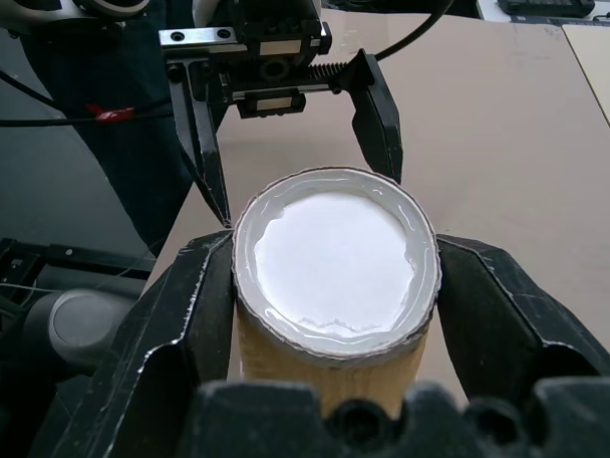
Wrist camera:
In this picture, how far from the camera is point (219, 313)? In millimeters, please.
82 mm

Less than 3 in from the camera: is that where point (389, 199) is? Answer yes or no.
no

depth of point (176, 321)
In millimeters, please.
62 mm

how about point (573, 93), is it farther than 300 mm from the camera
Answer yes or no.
yes

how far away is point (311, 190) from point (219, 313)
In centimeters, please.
4.3 cm

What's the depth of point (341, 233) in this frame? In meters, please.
0.100 m

